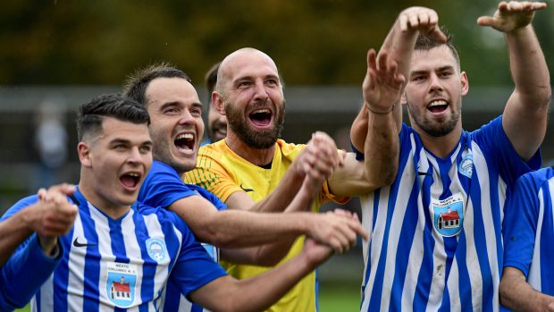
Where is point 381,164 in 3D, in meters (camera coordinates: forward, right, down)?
(11.21, 0.57, 0.04)

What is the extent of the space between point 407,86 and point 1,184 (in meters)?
23.6

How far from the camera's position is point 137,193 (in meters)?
10.2

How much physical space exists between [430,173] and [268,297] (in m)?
1.90

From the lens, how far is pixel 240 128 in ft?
41.3

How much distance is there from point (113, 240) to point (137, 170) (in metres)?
0.39

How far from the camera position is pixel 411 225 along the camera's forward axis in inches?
452

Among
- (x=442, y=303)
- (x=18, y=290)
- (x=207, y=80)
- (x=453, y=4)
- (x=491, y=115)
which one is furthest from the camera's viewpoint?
(x=453, y=4)

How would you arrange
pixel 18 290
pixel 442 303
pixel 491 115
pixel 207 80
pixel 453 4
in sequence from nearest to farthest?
pixel 18 290 → pixel 442 303 → pixel 207 80 → pixel 491 115 → pixel 453 4

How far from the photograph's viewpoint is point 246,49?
13.0m

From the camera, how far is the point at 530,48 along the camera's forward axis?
10.6 m

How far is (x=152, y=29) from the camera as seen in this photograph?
43.4m

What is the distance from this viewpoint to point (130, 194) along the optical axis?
10.2m

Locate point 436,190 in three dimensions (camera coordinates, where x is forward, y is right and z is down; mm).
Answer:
(11500, 901, 197)

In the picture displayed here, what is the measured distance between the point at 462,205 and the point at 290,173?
1.48 metres

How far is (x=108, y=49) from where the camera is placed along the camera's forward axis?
43.7 m

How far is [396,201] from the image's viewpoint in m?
11.6

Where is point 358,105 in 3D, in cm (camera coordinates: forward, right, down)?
(3706, 149, -91)

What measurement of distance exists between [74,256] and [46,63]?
118ft

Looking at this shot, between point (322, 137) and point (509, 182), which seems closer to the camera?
point (322, 137)

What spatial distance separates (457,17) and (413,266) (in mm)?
40381

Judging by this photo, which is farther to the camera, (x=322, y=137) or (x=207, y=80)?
(x=207, y=80)

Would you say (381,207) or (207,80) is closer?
(381,207)
